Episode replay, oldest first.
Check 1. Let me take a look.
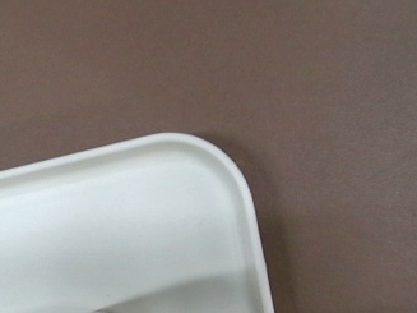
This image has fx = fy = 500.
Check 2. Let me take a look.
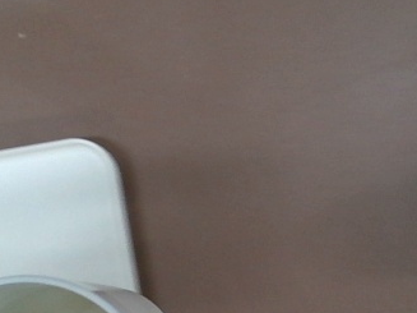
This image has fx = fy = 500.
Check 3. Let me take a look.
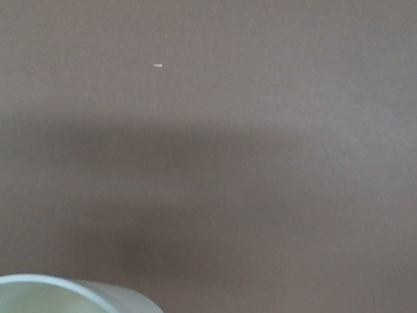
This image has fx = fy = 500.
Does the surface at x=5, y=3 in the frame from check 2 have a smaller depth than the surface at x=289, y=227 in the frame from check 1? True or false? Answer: False.
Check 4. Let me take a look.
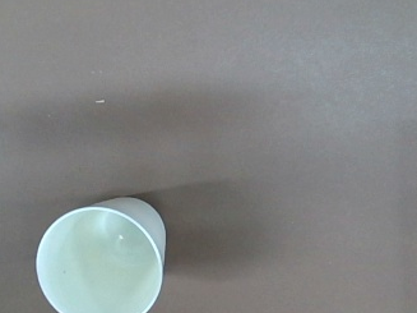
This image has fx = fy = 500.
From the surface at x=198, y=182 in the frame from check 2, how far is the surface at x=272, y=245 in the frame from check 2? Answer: Approximately 76 millimetres.
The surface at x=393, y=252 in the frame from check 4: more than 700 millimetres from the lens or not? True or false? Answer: False.
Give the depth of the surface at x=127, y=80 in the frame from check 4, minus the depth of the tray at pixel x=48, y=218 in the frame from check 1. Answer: 145 millimetres.
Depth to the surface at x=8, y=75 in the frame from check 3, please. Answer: Approximately 354 millimetres.
